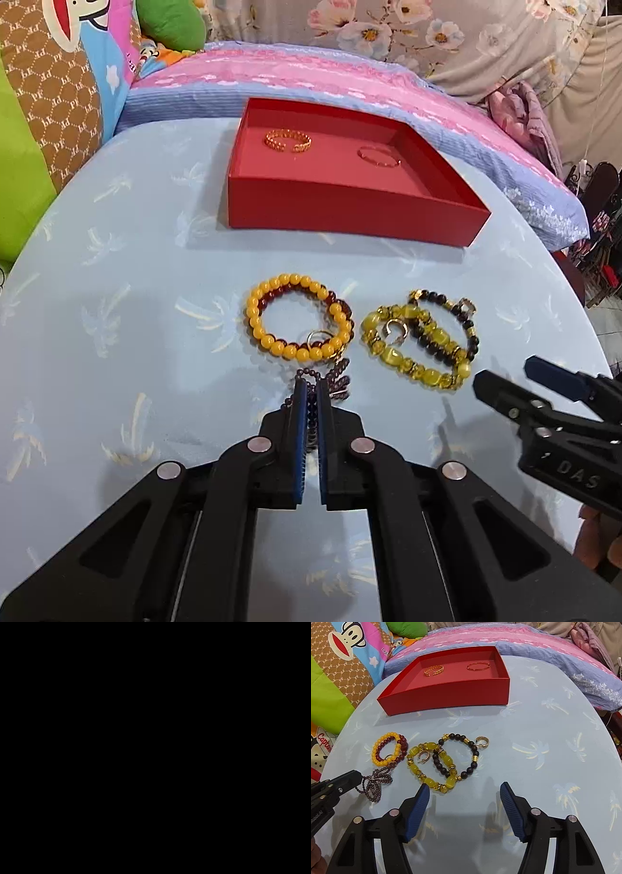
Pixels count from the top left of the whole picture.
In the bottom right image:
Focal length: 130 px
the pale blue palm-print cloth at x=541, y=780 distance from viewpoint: 14 cm
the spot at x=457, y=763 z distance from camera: 17 cm
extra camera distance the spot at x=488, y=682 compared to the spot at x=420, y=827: 5 cm
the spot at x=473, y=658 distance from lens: 34 cm
